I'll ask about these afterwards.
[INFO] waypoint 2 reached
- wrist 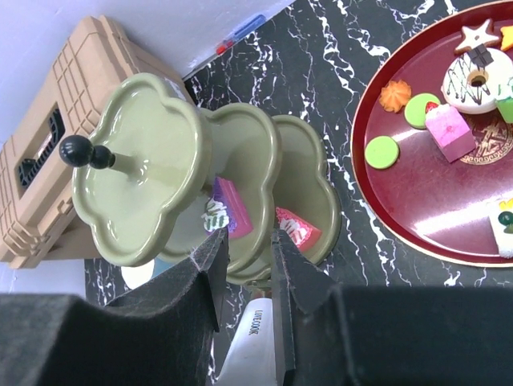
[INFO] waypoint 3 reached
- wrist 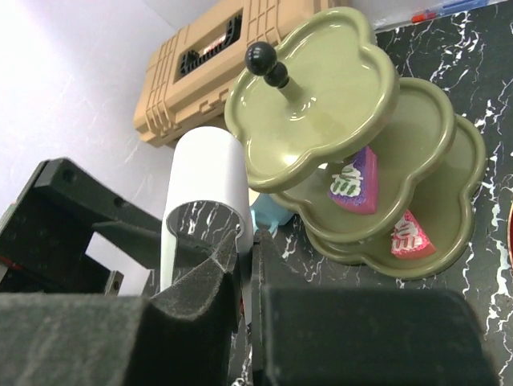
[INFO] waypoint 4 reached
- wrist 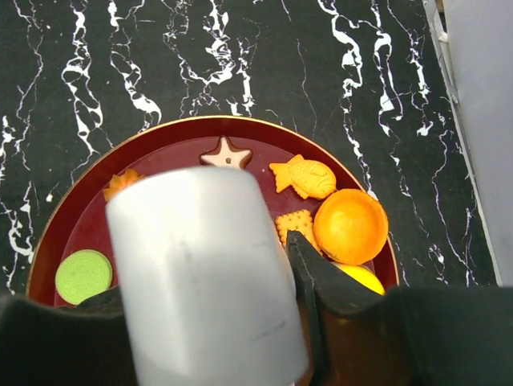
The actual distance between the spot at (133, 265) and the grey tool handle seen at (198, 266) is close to 16 mm.
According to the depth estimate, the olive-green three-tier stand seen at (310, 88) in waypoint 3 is 349 mm from the camera.
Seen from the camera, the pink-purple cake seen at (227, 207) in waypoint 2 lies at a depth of 399 mm.
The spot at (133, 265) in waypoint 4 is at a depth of 84 mm.
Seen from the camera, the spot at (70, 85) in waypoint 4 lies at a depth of 340 mm.
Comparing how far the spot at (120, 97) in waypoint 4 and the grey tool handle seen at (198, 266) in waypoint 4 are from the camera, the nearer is the grey tool handle seen at (198, 266) in waypoint 4.
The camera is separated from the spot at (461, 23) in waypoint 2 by 420 mm.
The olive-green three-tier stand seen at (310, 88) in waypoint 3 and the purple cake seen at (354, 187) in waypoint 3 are 111 mm apart.
